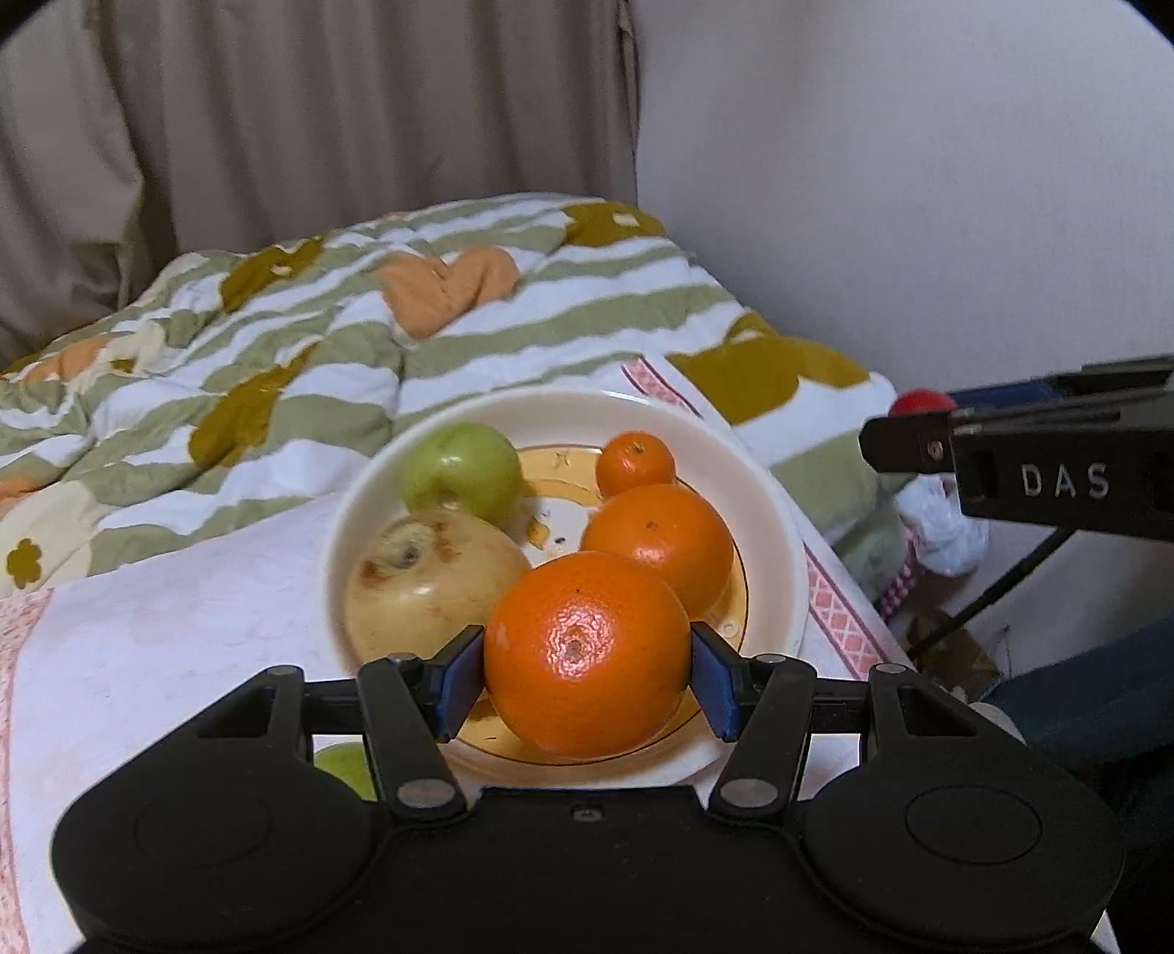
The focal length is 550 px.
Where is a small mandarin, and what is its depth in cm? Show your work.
Position in the image: (636, 462)
Edges: (596, 470), (670, 452)
Span in pixels = sqrt((670 - 596)^2 + (470 - 452)^2) = 76 px
True span: about 3.5 cm
Distance = focal length * true span / span in pixels = 550 * 3.5 / 76 = 25.3 cm
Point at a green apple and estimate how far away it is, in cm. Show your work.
Position in the image: (460, 462)
Edges: (402, 460), (526, 483)
Span in pixels = sqrt((526 - 402)^2 + (483 - 460)^2) = 126 px
True span: about 5.5 cm
Distance = focal length * true span / span in pixels = 550 * 5.5 / 126 = 24.0 cm
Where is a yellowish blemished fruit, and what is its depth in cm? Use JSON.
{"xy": [428, 578], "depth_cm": 16.8}
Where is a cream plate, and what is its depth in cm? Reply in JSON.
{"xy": [558, 398], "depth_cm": 27.8}
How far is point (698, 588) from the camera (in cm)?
19.7
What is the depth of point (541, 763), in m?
0.177
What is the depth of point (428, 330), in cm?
69.8
